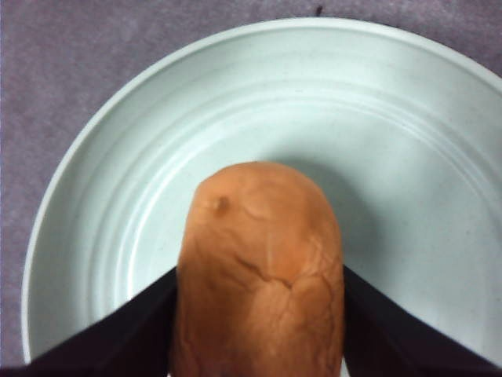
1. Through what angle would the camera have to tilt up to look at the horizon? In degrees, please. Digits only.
77
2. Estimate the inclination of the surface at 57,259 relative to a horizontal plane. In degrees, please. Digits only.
45
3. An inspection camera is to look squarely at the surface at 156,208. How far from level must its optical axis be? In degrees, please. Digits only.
82
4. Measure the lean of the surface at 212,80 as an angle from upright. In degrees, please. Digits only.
57
